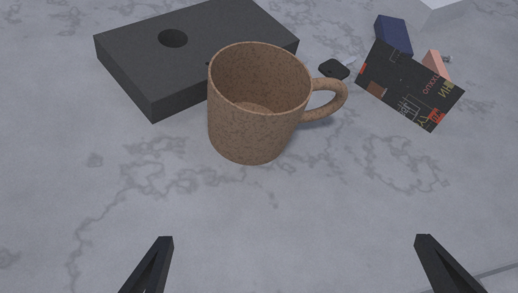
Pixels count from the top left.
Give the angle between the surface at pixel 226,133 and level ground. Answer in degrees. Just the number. 86
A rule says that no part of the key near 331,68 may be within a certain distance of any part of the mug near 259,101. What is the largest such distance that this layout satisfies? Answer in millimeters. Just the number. 62
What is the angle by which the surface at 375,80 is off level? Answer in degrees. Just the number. 90
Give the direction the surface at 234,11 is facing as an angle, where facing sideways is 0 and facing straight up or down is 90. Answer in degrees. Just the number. 90
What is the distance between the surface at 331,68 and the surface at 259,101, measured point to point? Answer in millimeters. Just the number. 97
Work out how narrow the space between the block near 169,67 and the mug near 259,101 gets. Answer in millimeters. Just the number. 13
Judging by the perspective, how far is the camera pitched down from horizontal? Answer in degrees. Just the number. 51
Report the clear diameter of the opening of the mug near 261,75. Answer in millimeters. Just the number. 72
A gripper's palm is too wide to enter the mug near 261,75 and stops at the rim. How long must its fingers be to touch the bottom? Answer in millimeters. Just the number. 61
